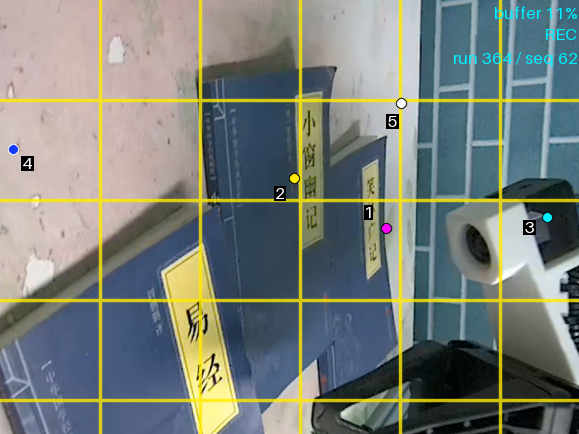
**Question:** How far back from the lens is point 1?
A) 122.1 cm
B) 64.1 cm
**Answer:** B

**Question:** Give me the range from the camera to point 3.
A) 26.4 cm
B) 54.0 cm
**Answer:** A

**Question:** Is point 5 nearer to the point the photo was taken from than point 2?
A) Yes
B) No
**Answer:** B

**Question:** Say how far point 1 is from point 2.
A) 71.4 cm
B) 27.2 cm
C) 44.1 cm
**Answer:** B

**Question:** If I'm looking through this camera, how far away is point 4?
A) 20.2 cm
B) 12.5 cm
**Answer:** A

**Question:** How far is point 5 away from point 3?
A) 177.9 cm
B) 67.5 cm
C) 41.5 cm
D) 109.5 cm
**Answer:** C

